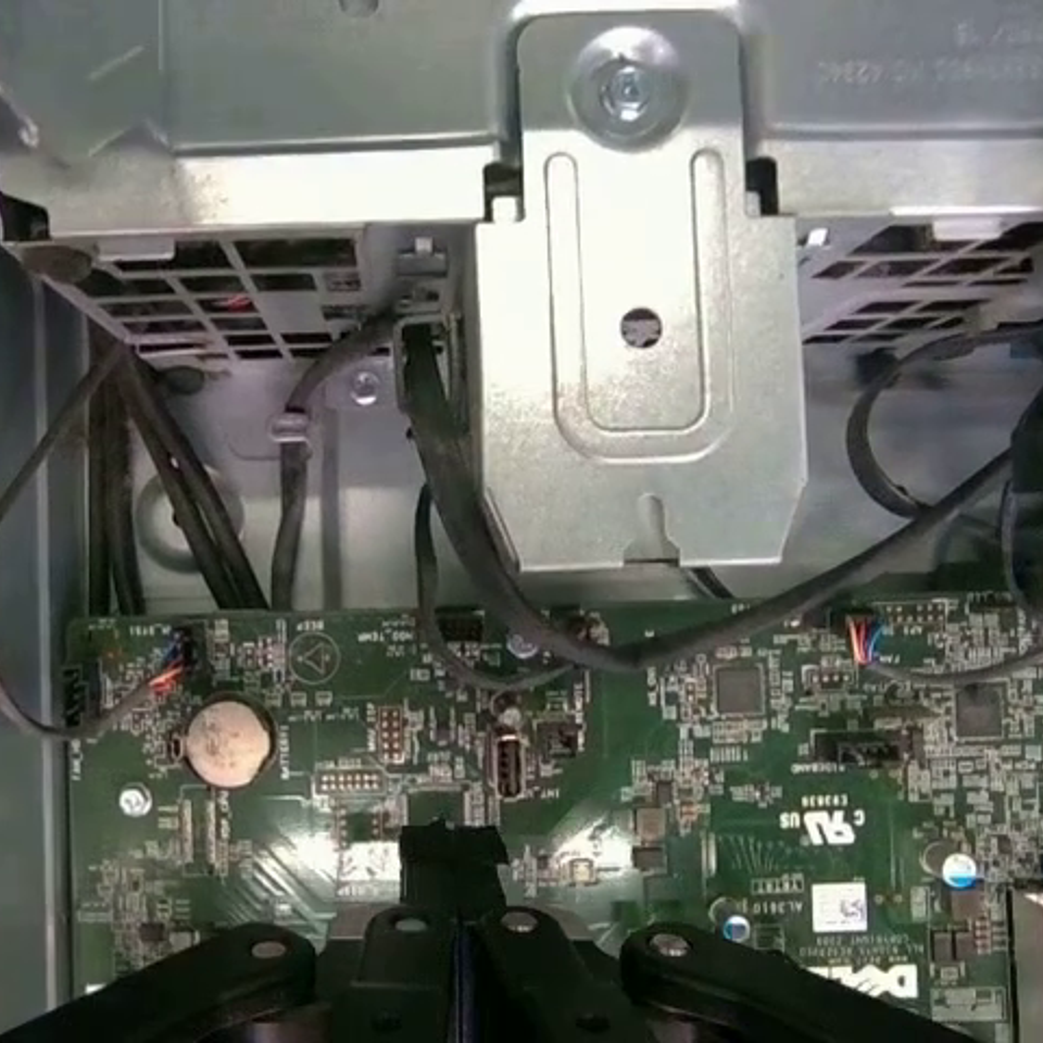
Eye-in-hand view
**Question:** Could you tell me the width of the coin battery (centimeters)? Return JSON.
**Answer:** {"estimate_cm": 2.1}

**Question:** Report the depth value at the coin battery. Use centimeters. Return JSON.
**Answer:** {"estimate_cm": 20.2}

